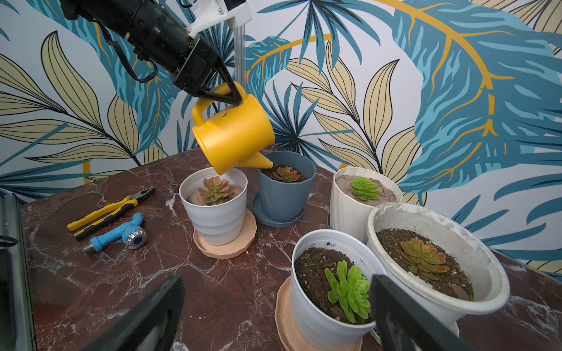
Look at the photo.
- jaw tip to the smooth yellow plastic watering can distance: 24.8 cm.
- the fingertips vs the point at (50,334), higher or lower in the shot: Higher.
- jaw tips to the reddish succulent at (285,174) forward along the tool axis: 34.5 cm.
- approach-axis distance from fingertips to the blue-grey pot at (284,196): 29.0 cm.
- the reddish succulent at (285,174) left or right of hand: Right.
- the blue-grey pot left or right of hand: Right.
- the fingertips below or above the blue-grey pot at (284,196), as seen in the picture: Below.
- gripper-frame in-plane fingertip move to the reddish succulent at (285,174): Right 1.9 cm, down 12.0 cm.
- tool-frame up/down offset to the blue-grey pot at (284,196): Down 14.0 cm.
